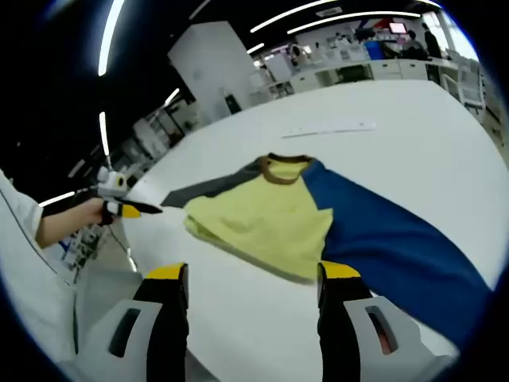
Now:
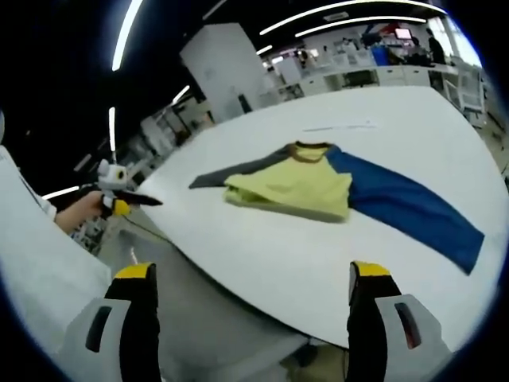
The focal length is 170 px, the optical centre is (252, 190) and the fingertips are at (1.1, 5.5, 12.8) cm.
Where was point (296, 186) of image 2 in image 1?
[258, 224]
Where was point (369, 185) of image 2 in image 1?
[357, 225]
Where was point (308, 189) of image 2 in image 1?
[273, 230]
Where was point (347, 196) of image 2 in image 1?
[323, 248]
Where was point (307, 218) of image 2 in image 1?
[270, 272]
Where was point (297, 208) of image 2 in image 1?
[256, 257]
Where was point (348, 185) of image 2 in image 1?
[326, 230]
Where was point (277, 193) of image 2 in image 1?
[234, 233]
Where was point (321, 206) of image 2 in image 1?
[286, 261]
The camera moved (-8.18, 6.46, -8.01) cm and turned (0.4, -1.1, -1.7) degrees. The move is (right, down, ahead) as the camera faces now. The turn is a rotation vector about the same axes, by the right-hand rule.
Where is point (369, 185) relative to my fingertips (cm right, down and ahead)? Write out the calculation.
Match in image 1: (357, 225)
Lens distortion: too large to triangulate
Depth by eye ≈ 27.1 cm
Right of the camera ≈ 22.7 cm
Down from the camera ≈ -1.2 cm
From the fingertips = (right, down, depth) − fingertips = (22.7, -1.2, 27.1) − (1.1, 5.5, 12.8) = (21.6, -6.7, 14.3) cm
Would closing now pinch that exact spot? no
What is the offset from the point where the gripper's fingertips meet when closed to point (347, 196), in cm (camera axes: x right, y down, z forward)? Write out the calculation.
Match in image 1: (323, 248)
Lens distortion: too large to triangulate
Depth by eye ≈ 26.8 cm
Right of the camera ≈ 17.1 cm
Down from the camera ≈ 0.9 cm
From the fingertips = (right, down, depth) − fingertips = (17.1, 0.9, 26.8) − (1.1, 5.5, 12.8) = (16.0, -4.6, 14.0) cm
Would closing now pinch that exact spot? no
